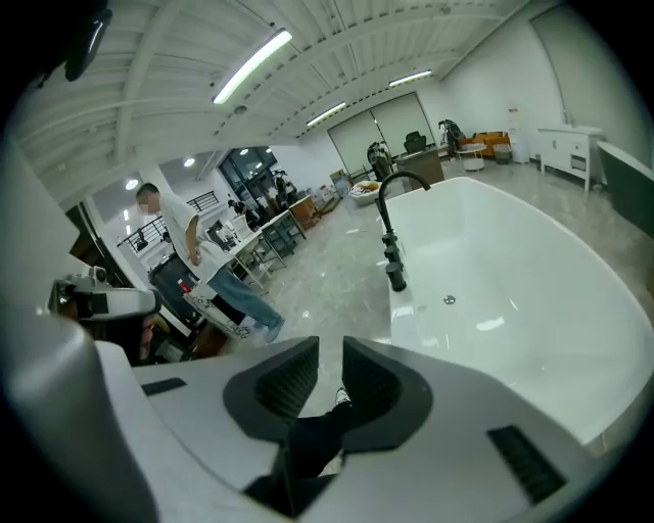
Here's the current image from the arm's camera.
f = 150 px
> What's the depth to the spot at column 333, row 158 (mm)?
5236 mm.
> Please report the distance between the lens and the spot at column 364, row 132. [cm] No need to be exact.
460 cm.
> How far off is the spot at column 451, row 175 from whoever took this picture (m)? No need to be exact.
2.45 m.
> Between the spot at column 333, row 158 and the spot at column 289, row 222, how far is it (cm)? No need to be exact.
362 cm.
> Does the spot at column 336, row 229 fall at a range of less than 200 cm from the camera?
No.
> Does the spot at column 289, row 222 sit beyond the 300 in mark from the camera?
No.
